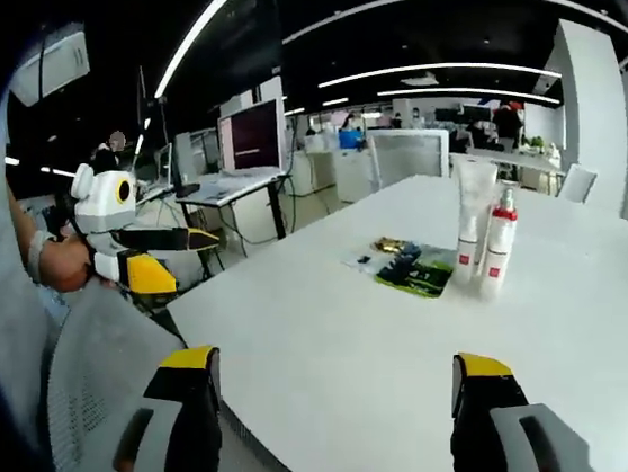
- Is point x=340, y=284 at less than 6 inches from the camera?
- No
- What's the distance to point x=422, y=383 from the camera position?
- About 7.4 inches
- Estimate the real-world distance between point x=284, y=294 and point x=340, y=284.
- About 3.7 inches
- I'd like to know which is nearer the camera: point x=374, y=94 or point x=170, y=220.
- Point x=170, y=220
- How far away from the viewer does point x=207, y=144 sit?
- About 189.0 inches
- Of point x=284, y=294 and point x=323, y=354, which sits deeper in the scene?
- Point x=284, y=294
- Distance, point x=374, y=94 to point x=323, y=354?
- About 249.7 inches
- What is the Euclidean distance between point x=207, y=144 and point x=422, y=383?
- About 225.9 inches
